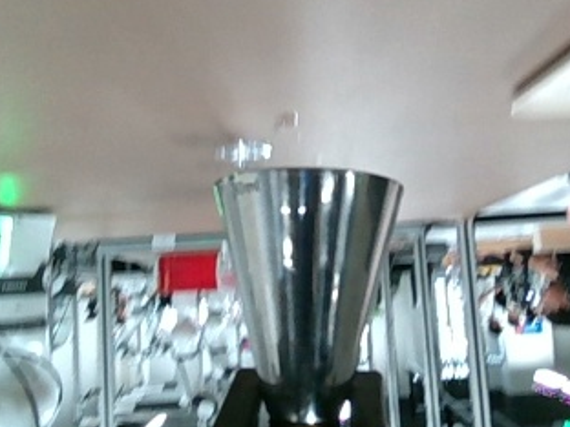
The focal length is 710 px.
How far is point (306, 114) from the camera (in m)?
0.684
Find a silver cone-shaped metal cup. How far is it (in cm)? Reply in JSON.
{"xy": [306, 227], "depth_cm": 13.5}
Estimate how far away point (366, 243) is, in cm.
14.0
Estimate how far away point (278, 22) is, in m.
0.444
